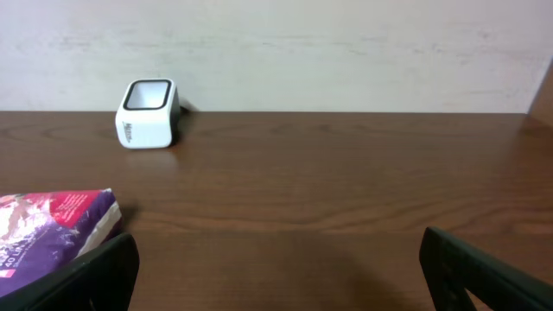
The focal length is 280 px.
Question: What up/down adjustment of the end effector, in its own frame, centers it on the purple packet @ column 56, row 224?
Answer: 8.9 centimetres down

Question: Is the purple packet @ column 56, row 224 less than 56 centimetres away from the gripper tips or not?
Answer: Yes

